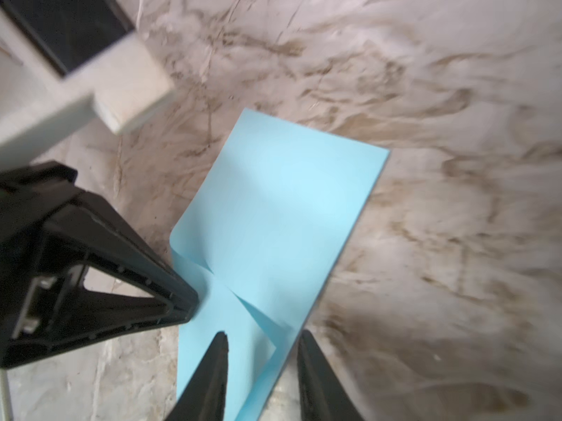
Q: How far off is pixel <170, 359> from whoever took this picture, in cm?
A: About 13.5 cm.
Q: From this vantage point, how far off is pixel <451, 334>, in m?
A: About 0.099 m.
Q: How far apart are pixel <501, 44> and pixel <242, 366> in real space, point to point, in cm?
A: About 19.3 cm.
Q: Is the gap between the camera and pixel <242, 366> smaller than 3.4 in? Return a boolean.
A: False
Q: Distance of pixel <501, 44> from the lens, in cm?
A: About 11.9 cm.
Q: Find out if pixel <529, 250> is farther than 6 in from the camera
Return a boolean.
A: False
